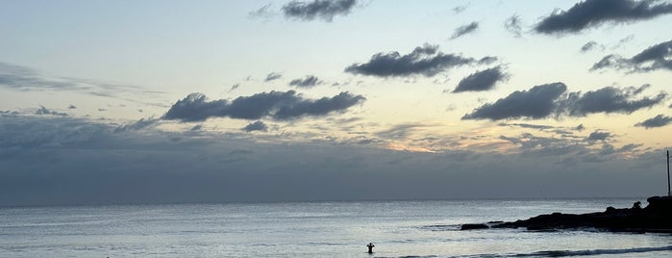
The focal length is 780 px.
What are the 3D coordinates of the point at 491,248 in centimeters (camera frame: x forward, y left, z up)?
(7912, -1581, -1215)

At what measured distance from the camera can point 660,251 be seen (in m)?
68.7

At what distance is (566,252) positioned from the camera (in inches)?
2766

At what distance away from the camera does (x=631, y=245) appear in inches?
3049

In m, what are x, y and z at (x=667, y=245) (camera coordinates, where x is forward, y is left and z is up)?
(73.06, -31.09, -10.95)

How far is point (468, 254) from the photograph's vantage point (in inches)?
2928

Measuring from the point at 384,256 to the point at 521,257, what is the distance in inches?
527

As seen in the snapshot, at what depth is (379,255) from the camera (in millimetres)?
76000

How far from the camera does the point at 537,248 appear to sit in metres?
77.3

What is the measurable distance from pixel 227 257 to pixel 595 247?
3673 centimetres

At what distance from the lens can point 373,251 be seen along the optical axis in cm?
7981

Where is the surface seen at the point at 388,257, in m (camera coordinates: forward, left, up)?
(73.75, -5.00, -12.14)

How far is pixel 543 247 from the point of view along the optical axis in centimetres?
7812

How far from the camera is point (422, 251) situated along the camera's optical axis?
7969cm
